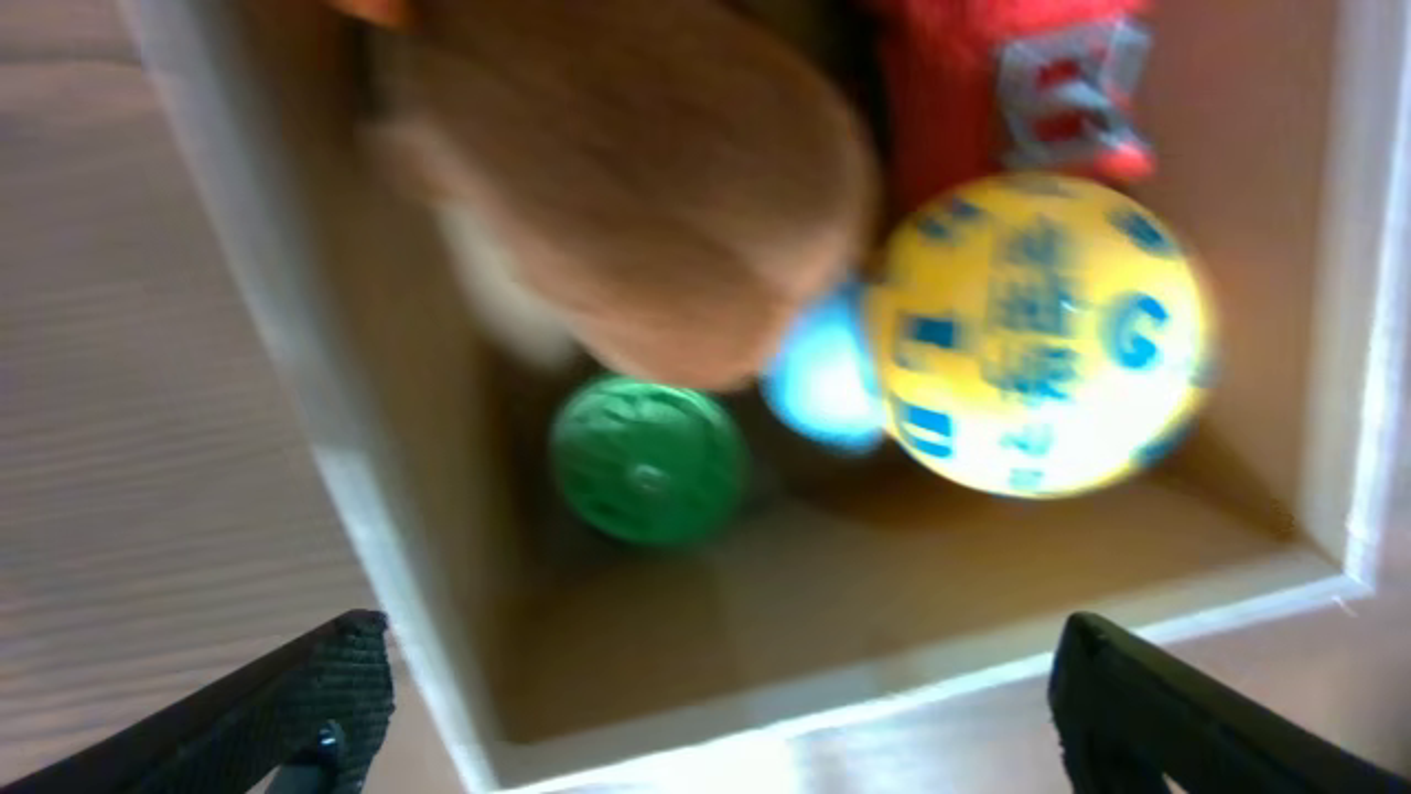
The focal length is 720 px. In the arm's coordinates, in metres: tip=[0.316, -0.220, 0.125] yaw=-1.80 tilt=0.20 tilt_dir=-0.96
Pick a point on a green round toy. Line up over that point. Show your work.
Green round toy: at (644, 442)
Going straight down, the gripper lands at: (654, 406)
Gap right in the picture ~ -0.003 m
Gap up in the picture ~ -0.011 m
Picture right, in the arm's axes = (cos(yaw), sin(yaw)) = (cos(-1.80), sin(-1.80)) = (-0.227, -0.974)
Picture up, in the arm's axes = (-sin(yaw), cos(yaw)) = (0.974, -0.227)
Move = gap right * picture right + gap up * picture up = -0.003 * (-0.227, -0.974) + (-0.011) * (0.974, -0.227) = (-0.010, 0.005) m
New position = tip + move = (0.316, -0.220) + (-0.010, 0.005) = (0.306, -0.215) m
Distance to move = sqrt((-0.010)**2 + 0.005**2) = 0.011 m
Lined up already (within 0.02 m)? 0.011 < 0.02, so yes
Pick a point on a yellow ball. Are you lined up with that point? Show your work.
Yellow ball: at (1041, 316)
Going straight down, the gripper lands at: (654, 406)
Gap right in the picture ~ 0.064 m
Gap up in the picture ~ 0.038 m
Picture right, in the arm's axes = (cos(yaw), sin(yaw)) = (cos(-1.80), sin(-1.80)) = (-0.227, -0.974)
Picture up, in the arm's axes = (-sin(yaw), cos(yaw)) = (0.974, -0.227)
Move = gap right * picture right + gap up * picture up = 0.064 * (-0.227, -0.974) + 0.038 * (0.974, -0.227) = (0.022, -0.071) m
New position = tip + move = (0.316, -0.220) + (0.022, -0.071) = (0.338, -0.291) m
Distance to move = sqrt(0.022**2 + (-0.071)**2) = 0.074 m
Lined up (within 0.02 m)? 0.074 >= 0.02, so no
